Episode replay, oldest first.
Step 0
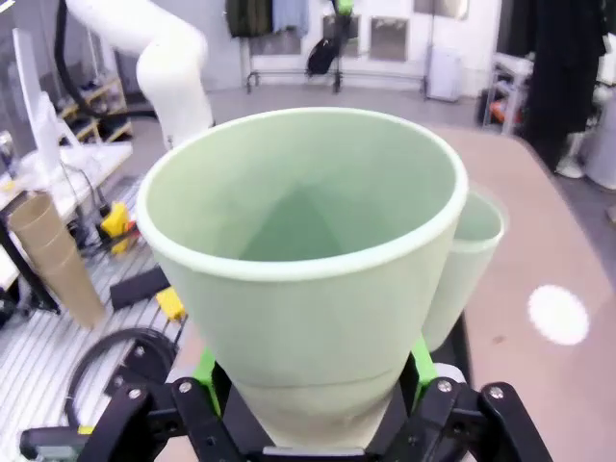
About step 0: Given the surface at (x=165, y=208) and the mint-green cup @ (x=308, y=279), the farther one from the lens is the surface at (x=165, y=208).
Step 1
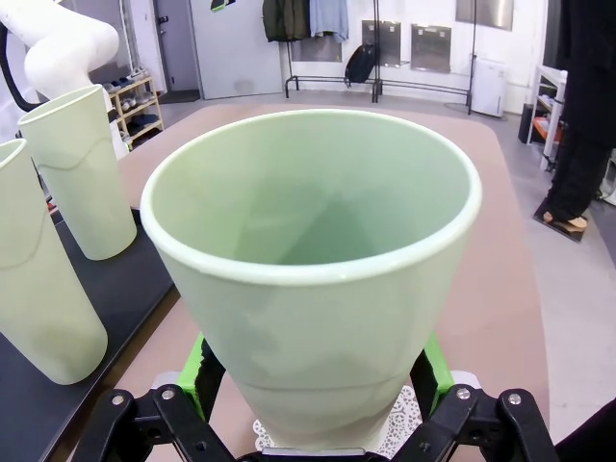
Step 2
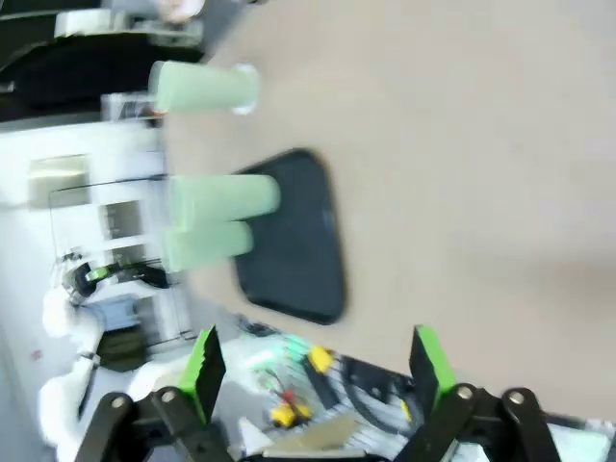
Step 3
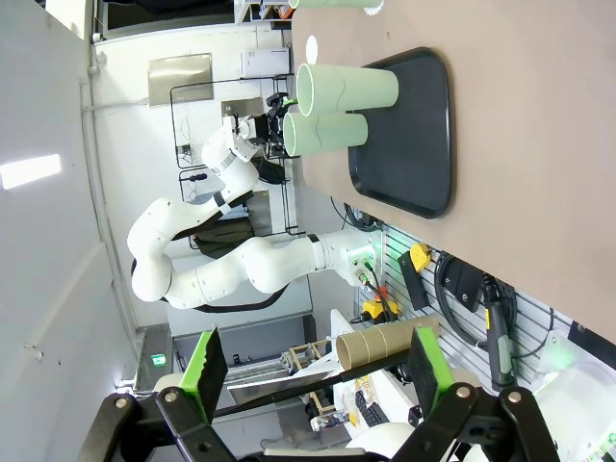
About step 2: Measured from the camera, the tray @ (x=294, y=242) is 0.559 m away.
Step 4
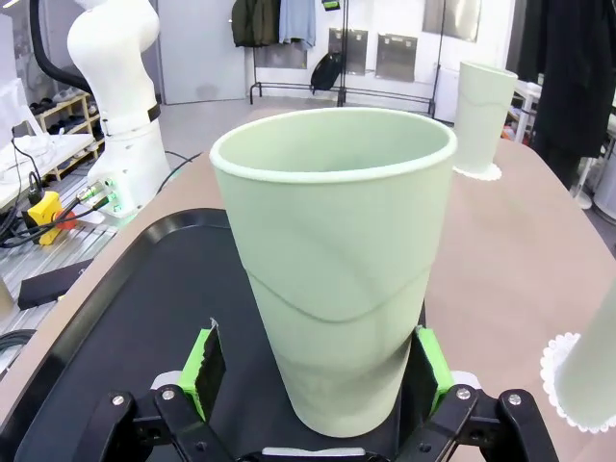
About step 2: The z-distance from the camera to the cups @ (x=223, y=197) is 0.503 m.
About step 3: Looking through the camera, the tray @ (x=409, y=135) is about 0.541 m away.
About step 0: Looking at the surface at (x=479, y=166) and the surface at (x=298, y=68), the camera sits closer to the surface at (x=479, y=166).
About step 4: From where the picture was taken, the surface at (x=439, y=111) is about 3.528 m away.
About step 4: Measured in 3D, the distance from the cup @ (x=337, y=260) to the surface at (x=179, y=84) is 4.435 m.
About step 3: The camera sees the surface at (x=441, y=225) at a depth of 0.512 m.
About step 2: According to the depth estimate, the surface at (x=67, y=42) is 1.530 m from the camera.
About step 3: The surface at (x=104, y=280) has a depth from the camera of 3.689 m.
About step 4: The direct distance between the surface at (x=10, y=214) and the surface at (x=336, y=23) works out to 3.662 m.
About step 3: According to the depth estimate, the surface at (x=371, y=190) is 0.710 m from the camera.
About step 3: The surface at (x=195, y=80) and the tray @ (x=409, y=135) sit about 4.084 m from each other.
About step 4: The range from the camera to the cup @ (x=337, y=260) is 0.084 m.
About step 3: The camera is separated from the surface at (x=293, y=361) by 3.454 m.
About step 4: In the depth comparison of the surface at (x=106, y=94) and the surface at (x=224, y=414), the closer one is the surface at (x=224, y=414).
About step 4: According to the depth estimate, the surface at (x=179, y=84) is 3.751 m from the camera.
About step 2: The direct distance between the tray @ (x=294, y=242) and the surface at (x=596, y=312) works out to 0.436 m.
